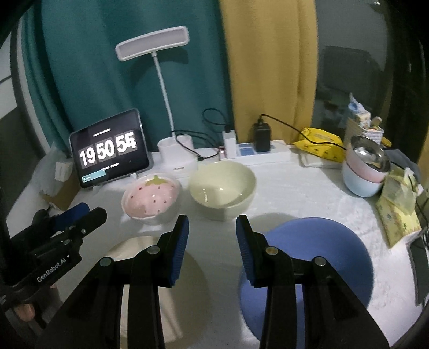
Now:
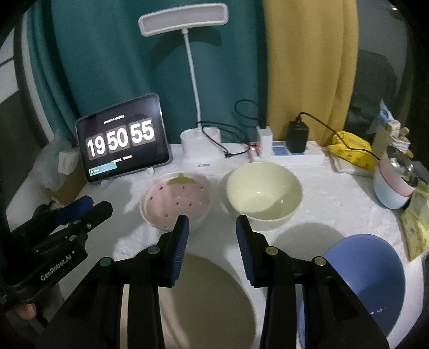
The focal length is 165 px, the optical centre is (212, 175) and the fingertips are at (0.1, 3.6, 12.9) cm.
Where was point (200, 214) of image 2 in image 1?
[173, 209]
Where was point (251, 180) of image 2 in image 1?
[215, 178]
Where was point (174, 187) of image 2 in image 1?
[151, 188]
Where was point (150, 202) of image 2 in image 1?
[131, 200]
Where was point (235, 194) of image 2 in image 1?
[201, 191]
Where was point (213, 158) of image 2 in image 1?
[186, 162]
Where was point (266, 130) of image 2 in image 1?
[230, 133]
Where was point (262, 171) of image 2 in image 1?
[224, 170]
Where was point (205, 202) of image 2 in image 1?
[177, 199]
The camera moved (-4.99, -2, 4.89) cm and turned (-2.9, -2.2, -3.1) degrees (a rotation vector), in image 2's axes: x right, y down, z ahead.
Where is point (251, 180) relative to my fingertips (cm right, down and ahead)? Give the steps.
Same point in image 1: (215, 178)
Lens distortion: small
With the camera's turn undone = (215, 178) rotated by (2.9, 2.2, 3.1) degrees = (221, 170)
Shift in x = 221 - 251 = -30 px
Pixels from centre = 221 - 212 = 9 px
Depth = (focal length × move right - pixels from centre × move ahead) / shift = (165 × (-4.99) - 9 × 4.89) / (-30) = (-823.35 - 44.01) / (-30) = -867.36 / (-30) = 28.9 cm
Right of the camera = (x - centre x) × depth / focal length = (251 - 212) × 28.9 / 165 = 6.8 cm
Down from the camera = (y - centre y) × depth / focal length = (180 - 175) × 28.9 / 165 = 0.9 cm
From the fingertips = (right, down, depth) - fingertips = (6.8, 0.9, 28.9) - (0.1, 3.6, 12.9) = (6.7, -2.7, 16.0) cm
Between the fingers? no
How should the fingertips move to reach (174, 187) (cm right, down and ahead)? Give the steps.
Same point in image 1: (151, 188)
Lens distortion: too large to triangulate
Depth by eye ≈ 30.0 cm
Right of the camera = (x - centre x) × depth / focal length = (174 - 212) × 30.0 / 165 = -6.9 cm
Down from the camera = (y - centre y) × depth / focal length = (187 - 175) × 30.0 / 165 = 2.2 cm
From the fingertips = (right, down, depth) - fingertips = (-6.9, 2.2, 30.0) - (0.1, 3.6, 12.9) = (-7.0, -1.4, 17.1) cm
Between the fingers? no
